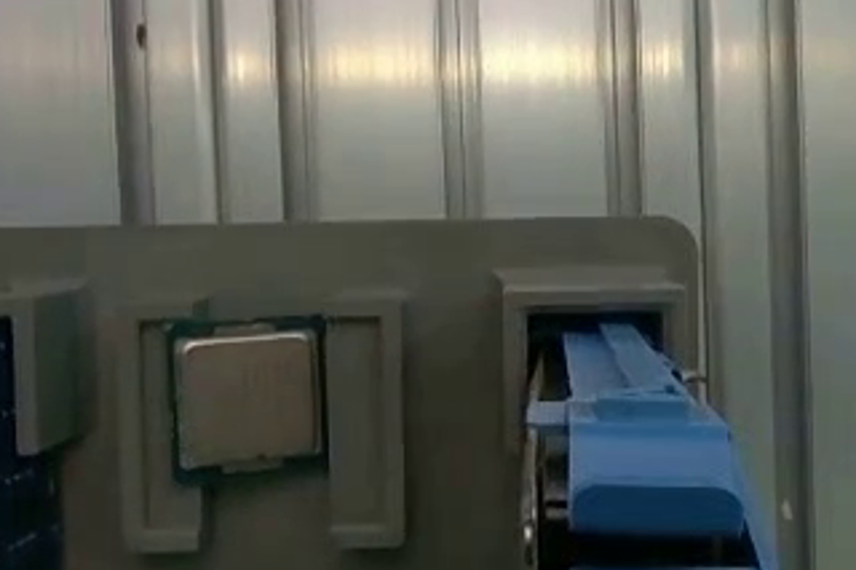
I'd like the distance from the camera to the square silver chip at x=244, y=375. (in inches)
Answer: ~9.6 in
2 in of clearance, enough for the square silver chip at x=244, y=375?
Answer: Yep
